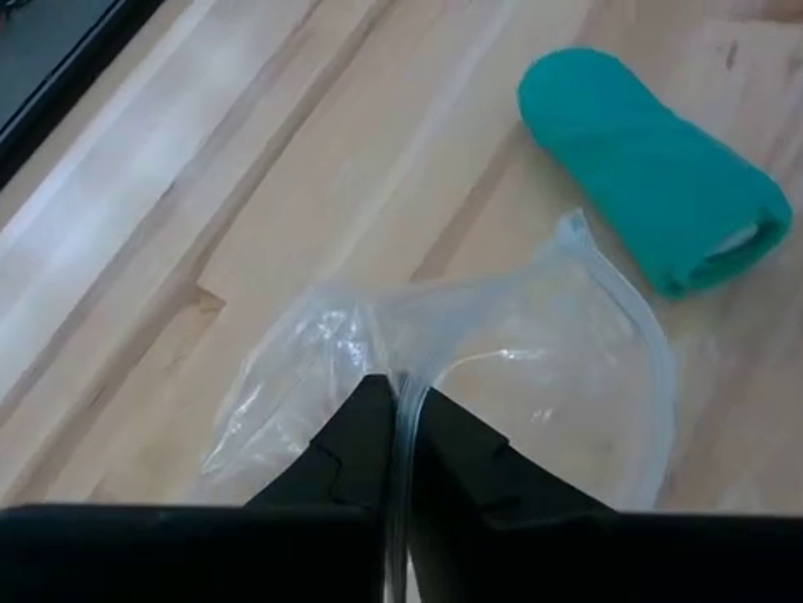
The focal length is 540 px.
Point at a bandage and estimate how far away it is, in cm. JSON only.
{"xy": [654, 168], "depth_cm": 19.4}
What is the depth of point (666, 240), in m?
0.184
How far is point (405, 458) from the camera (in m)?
0.086
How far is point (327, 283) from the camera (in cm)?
25.6
